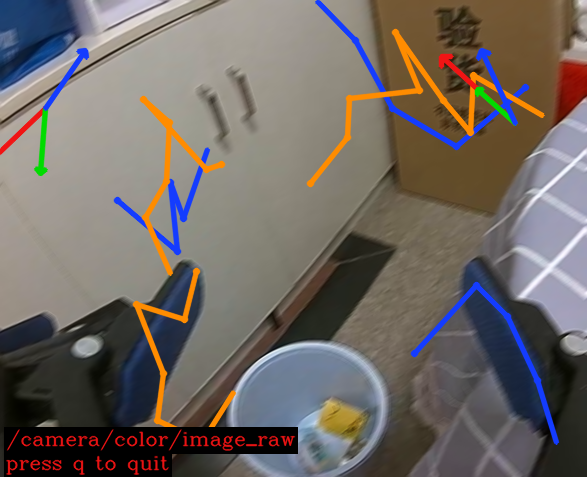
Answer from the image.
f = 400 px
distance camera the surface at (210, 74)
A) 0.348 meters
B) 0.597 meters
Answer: B) 0.597 meters
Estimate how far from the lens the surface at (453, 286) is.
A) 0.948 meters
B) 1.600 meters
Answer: A) 0.948 meters
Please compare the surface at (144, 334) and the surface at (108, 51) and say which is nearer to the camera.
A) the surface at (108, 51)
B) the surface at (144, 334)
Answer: B) the surface at (144, 334)
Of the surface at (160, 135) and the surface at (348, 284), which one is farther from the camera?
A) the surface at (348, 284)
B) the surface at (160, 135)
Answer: A) the surface at (348, 284)
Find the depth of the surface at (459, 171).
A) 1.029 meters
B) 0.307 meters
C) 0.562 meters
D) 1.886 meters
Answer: A) 1.029 meters
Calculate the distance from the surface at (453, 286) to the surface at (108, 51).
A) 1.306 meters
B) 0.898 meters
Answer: B) 0.898 meters
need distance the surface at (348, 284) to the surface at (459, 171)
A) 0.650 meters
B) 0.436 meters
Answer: B) 0.436 meters
